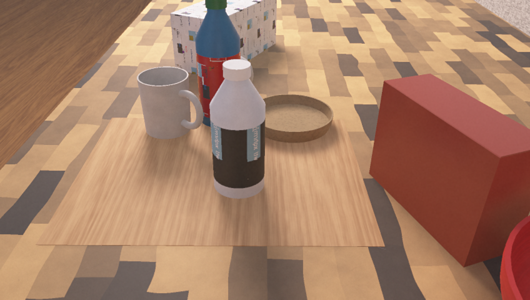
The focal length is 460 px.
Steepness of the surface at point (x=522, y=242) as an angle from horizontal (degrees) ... 75
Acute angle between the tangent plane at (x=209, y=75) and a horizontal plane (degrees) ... 90
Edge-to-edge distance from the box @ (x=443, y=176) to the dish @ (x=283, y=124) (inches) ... 4.0
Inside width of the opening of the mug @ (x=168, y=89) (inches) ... 2.7
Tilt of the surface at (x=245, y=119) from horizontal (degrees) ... 89
